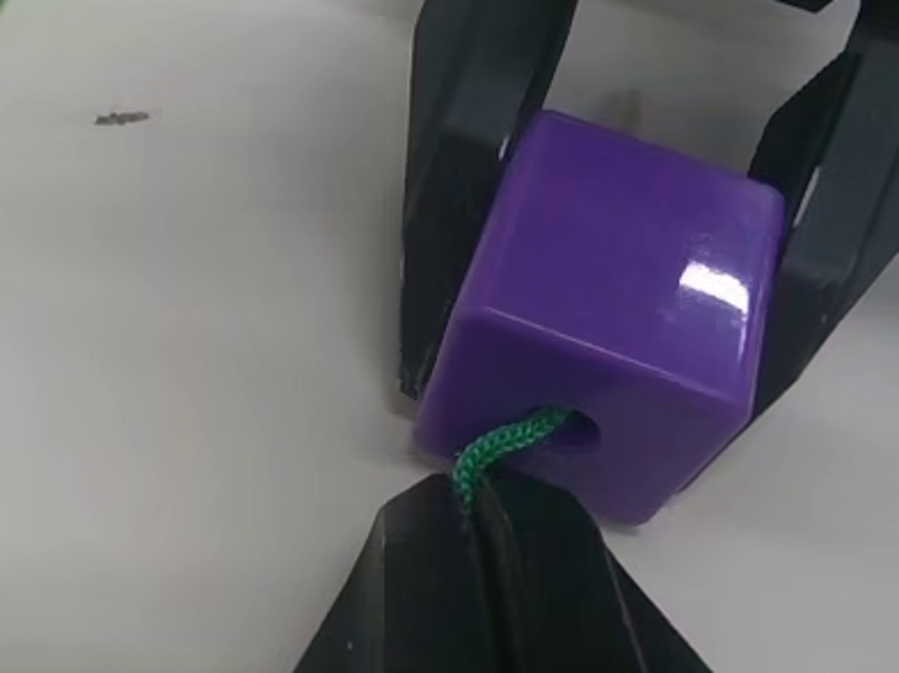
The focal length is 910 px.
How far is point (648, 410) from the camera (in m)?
0.09
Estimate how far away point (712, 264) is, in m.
0.09
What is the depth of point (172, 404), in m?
0.11
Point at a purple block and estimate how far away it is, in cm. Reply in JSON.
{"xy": [611, 303], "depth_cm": 8.5}
